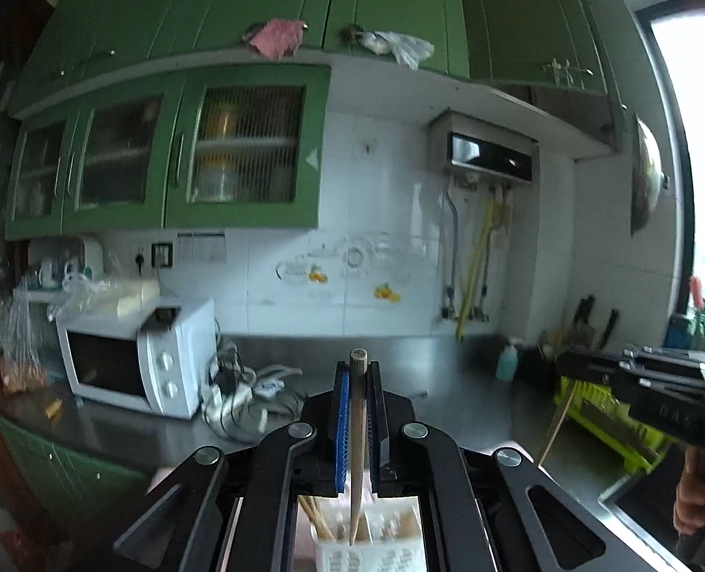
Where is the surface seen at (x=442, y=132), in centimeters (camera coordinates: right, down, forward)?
(28.3, -49.0, 84.6)

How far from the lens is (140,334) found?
0.561 m

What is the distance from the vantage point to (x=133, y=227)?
57.3cm

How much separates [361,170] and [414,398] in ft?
2.454

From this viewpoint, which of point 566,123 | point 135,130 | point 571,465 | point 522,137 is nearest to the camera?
point 571,465

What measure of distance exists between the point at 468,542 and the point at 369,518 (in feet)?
1.136

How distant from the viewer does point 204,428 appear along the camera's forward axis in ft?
2.009

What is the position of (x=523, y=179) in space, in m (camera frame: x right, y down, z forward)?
(0.573, -0.363, 0.858)

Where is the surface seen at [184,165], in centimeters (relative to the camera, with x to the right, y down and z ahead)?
(-38.2, -27.4, 57.1)

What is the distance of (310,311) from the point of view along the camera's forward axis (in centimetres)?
100.9

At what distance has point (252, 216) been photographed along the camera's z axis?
0.624 m

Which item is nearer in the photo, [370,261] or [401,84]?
[401,84]

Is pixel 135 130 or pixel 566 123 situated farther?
pixel 566 123

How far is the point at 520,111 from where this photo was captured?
651mm

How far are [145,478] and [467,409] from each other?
86.4cm

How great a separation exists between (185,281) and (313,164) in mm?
608

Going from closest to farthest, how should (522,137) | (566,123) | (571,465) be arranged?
(571,465) → (566,123) → (522,137)

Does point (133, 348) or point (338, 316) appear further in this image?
point (338, 316)

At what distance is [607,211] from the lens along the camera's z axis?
796mm

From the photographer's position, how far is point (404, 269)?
1.043 m

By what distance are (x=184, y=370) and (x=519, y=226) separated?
1195 mm

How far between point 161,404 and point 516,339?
1.149m

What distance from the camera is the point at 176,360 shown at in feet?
1.948
